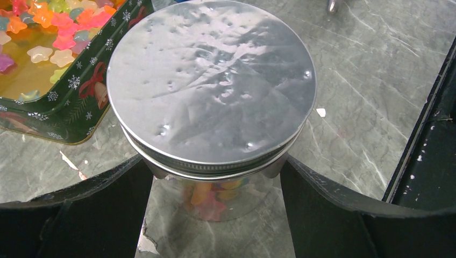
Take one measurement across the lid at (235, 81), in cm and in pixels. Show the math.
Physical size ≈ 7.9 cm
Edge pixels: (110, 99), (313, 70)
Apparent size = √((313 - 110)² + (99 - 70)²) = 205 px
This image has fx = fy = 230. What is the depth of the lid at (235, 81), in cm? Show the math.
Distance from the camera = focal length × physical size / apparent size = 230 × 7.9 / 205 = 8.9 cm
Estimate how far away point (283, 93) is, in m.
0.088
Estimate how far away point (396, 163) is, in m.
0.186
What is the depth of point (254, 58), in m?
0.096
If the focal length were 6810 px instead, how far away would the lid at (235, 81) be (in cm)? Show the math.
Distance from the camera = focal length × physical size / apparent size = 6810 × 7.9 / 205 = 262.4 cm
